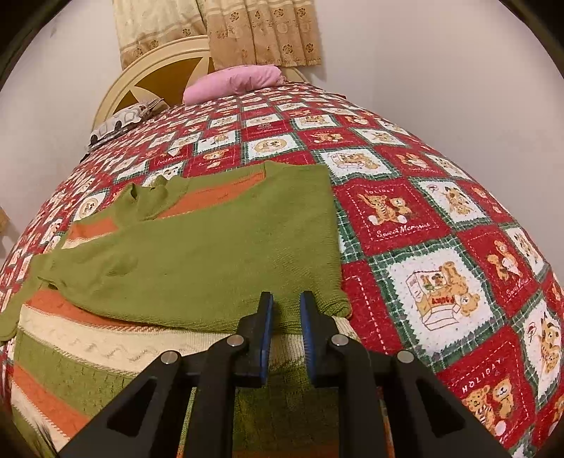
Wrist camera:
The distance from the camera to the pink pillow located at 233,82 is 86.5 centimetres.
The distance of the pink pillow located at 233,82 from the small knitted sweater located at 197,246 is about 109.5 centimetres.
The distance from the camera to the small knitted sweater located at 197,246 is 17.2 centimetres.
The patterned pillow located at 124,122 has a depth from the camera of 93.2 centimetres.
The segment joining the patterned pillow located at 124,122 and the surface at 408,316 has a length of 158.6 centimetres.
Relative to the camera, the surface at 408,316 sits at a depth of 10.9 centimetres.
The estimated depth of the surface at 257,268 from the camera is 14.9 centimetres.
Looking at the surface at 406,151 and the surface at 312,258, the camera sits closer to the surface at 312,258.
